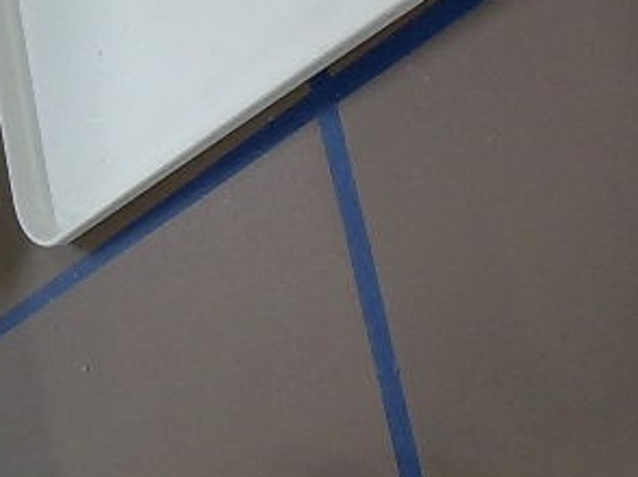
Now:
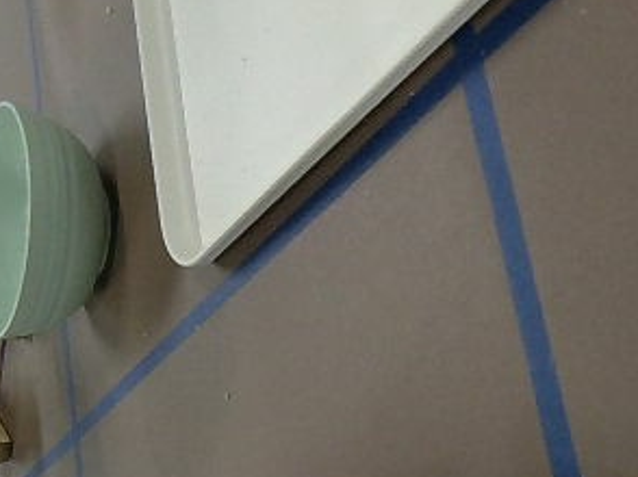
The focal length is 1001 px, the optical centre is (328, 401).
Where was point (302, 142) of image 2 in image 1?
[163, 144]
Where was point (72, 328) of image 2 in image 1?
out of view
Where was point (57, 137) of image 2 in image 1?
out of view
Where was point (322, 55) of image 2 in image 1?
[183, 66]
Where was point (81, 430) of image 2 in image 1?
out of view
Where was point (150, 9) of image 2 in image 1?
out of view
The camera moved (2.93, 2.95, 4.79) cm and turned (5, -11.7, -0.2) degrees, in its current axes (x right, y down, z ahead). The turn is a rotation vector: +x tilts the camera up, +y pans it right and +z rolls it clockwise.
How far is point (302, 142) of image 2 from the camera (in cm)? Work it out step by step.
In image 1: (163, 144)
Lens distortion: small
Corrected for the turn = (163, 144) rotated by (-5, 11.7, 0.2) degrees = (371, 238)
Shift in y = 238 - 142 = 96 px
Pixels from centre = 238 - 401 = -163 px
Depth = (focal length · move down - pixels from centre · move ahead) / shift = (1001 · 2.95 - (-163) · 4.79) / 96 = (2952.95 - (-780.77)) / 96 = 3733.72 / 96 = 38.9 cm
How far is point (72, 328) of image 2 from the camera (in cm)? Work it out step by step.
In image 1: out of view, so can't triangulate
Estimated depth ≈ 63.5 cm
